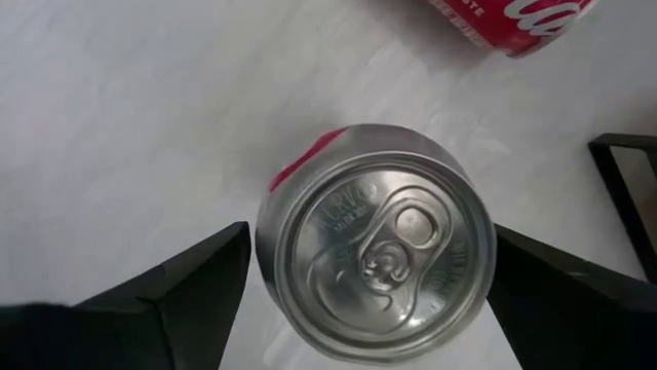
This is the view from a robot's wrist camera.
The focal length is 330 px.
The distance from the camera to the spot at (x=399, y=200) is 0.081m.
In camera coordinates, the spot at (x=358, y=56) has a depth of 0.192m.
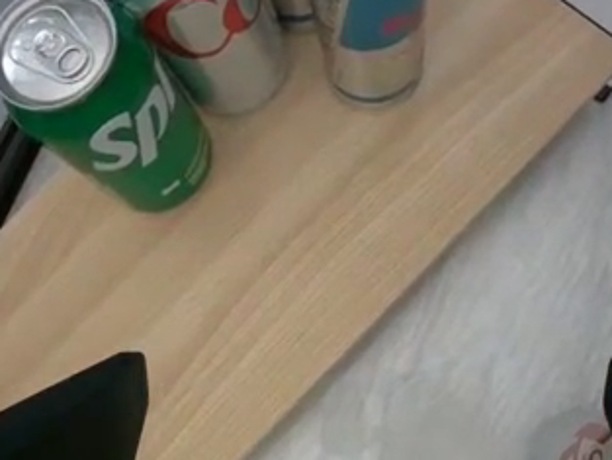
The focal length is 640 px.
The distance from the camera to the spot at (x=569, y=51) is 0.346m.
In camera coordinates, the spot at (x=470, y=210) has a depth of 0.333m.
